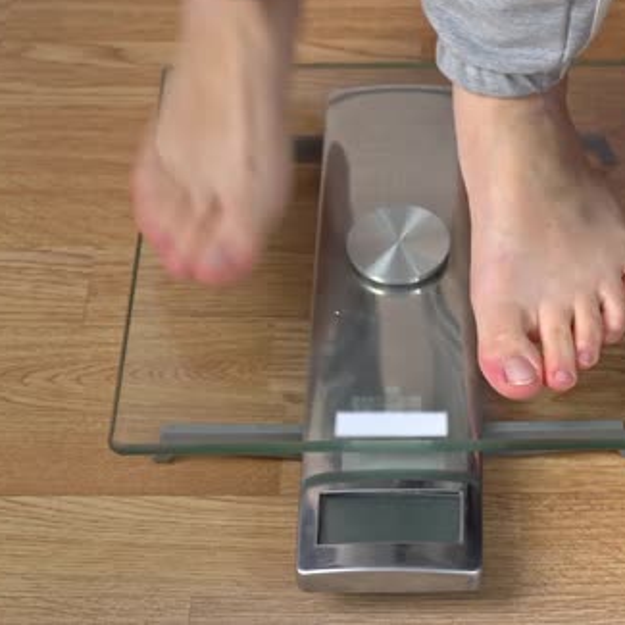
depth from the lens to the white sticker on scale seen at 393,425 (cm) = 97.5
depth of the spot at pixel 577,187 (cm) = 103.9
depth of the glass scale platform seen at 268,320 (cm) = 104.3
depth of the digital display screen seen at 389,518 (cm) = 98.0
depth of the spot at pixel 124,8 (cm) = 122.9
